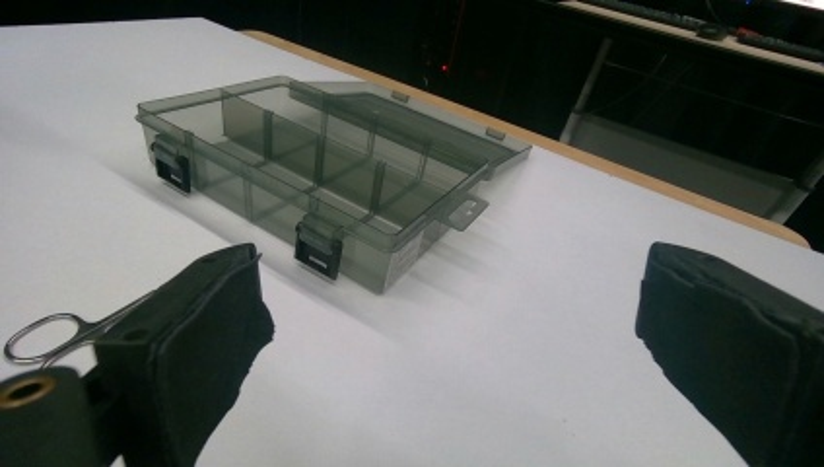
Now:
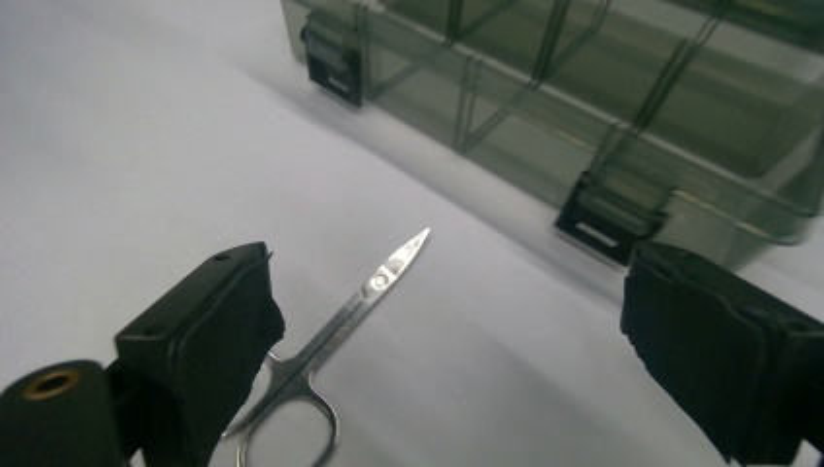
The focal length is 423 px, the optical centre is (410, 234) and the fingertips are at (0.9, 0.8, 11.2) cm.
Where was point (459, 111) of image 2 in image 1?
[245, 193]
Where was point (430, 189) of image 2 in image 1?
[225, 240]
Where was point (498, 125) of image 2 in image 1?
[282, 208]
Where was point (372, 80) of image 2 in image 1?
[199, 178]
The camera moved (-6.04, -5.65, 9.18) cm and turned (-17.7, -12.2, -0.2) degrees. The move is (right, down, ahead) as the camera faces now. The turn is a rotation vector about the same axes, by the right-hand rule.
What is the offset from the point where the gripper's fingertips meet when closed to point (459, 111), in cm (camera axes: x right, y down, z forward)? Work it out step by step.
Same point in image 1: (245, 193)
Lens distortion: small
With the camera's turn undone = (245, 193) rotated by (17.7, 12.2, 0.2) degrees = (334, 58)
Shift in x = 334 − 459 = -125 px
Pixels from centre = 334 − 410 = -76 px
Depth = (focal length × move right − pixels from centre × move ahead) / shift = (423 × (-6.04) − (-76) × 9.18) / (-125) = (-2554.92 − (-697.68)) / (-125) = -1857.24 / (-125) = 14.9 cm
Right of the camera = (x − centre x) × depth / focal length = (459 − 410) × 14.9 / 423 = 1.7 cm
Down from the camera = (y − centre y) × depth / focal length = (111 − 234) × 14.9 / 423 = -4.3 cm
From the fingertips = (right, down, depth) − fingertips = (1.7, -4.3, 14.9) − (0.9, 0.8, 11.2) = (0.8, -5.1, 3.7) cm
Between the fingers? no
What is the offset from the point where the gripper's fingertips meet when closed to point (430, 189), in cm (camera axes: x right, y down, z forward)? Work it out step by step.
Same point in image 1: (225, 240)
Lens distortion: small
With the camera's turn undone = (225, 240) rotated by (17.7, 12.2, 0.2) degrees = (320, 109)
Shift in x = 320 − 430 = -110 px
Pixels from centre = 320 − 410 = -90 px
Depth = (focal length × move right − pixels from centre × move ahead) / shift = (423 × (-6.04) − (-90) × 9.18) / (-110) = (-2554.92 − (-826.2)) / (-110) = -1728.72 / (-110) = 15.7 cm
Right of the camera = (x − centre x) × depth / focal length = (430 − 410) × 15.7 / 423 = 0.7 cm
Down from the camera = (y − centre y) × depth / focal length = (189 − 234) × 15.7 / 423 = -1.7 cm
From the fingertips = (right, down, depth) − fingertips = (0.7, -1.7, 15.7) − (0.9, 0.8, 11.2) = (-0.2, -2.5, 4.5) cm
Between the fingers? no
